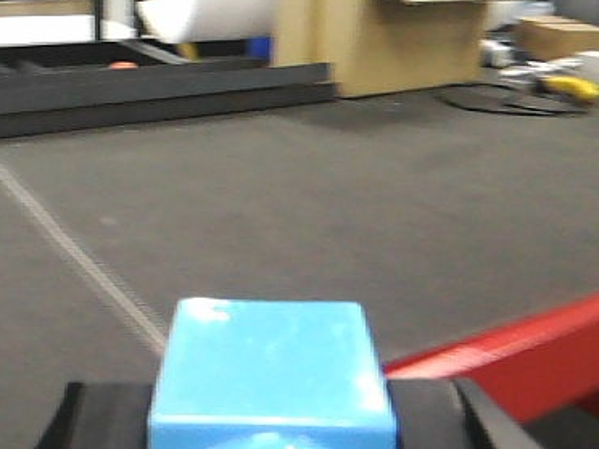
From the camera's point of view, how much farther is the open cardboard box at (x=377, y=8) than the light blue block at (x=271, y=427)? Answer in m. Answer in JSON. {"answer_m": 1.554}
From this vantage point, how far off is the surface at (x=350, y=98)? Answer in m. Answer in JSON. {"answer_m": 1.720}
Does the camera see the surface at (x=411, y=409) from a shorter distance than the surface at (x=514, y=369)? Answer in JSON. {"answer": true}
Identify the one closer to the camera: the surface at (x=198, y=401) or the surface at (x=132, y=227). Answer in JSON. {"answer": "surface at (x=198, y=401)"}
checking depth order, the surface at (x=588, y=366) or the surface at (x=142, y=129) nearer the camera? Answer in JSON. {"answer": "surface at (x=588, y=366)"}
